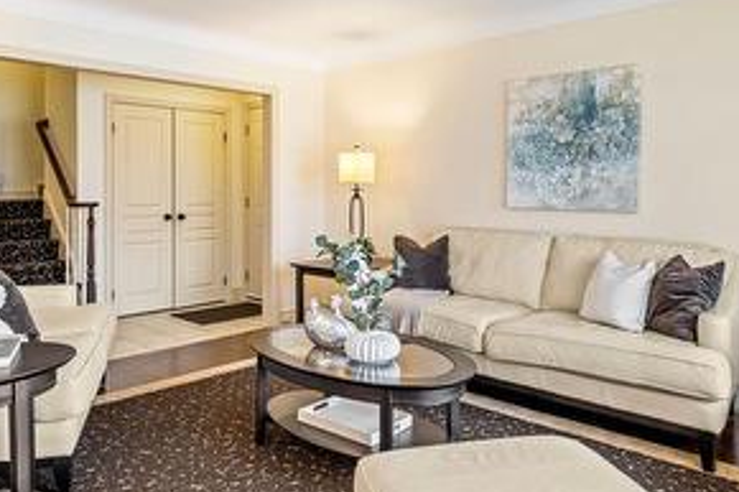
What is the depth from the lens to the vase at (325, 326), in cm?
296.3
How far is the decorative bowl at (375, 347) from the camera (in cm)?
274.2
